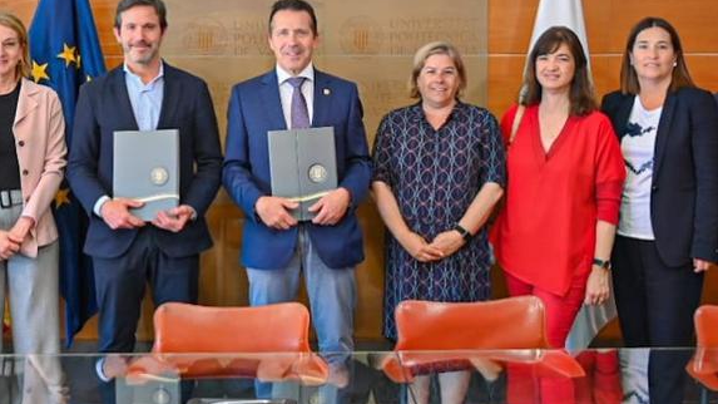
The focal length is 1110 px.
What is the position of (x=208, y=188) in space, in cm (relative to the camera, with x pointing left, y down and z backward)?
(59, -5, -433)

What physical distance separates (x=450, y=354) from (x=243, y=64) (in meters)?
3.05

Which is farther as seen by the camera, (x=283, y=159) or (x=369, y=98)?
(x=369, y=98)

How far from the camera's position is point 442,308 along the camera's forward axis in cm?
312

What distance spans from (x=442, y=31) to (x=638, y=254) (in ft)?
5.73

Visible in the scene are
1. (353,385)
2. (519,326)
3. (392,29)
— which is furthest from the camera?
(392,29)

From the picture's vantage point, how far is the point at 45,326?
4289 mm

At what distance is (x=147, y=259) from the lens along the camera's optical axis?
168 inches

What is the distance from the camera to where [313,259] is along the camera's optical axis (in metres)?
4.30

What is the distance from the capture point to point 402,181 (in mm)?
4326

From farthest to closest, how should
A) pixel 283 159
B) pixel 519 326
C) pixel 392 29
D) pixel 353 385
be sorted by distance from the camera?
pixel 392 29, pixel 283 159, pixel 519 326, pixel 353 385

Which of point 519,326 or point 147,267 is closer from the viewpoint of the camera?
point 519,326

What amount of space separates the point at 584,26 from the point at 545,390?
10.9 ft

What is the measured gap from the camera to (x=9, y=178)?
421 centimetres

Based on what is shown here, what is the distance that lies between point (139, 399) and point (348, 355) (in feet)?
1.94

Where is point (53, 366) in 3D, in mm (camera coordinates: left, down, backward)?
(724, 390, -2587)

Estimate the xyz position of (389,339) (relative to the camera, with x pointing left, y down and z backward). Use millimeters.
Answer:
(-131, 603, -4861)

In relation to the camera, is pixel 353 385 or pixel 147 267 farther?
pixel 147 267

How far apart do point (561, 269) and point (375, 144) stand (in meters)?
0.89

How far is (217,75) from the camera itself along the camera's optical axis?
18.1ft

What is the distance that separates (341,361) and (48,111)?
216 centimetres

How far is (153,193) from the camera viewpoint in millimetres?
4198

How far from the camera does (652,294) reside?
4249mm
